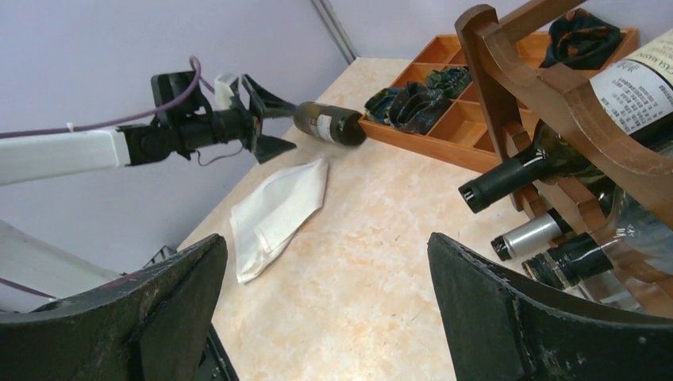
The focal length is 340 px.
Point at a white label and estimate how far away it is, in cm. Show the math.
Pixel: (323, 121)
Opposite edges: (322, 114), (326, 140)
Apparent size = √((326 - 322)² + (140 - 114)²) = 26 px
Real size ≈ 5.3 cm
Depth = focal length · real size / apparent size = 340 · 5.3 / 26 = 69.3 cm
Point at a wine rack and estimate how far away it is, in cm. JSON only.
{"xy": [555, 91], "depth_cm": 19.5}
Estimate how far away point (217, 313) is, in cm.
62.0
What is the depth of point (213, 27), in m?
0.773
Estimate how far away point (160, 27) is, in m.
0.715
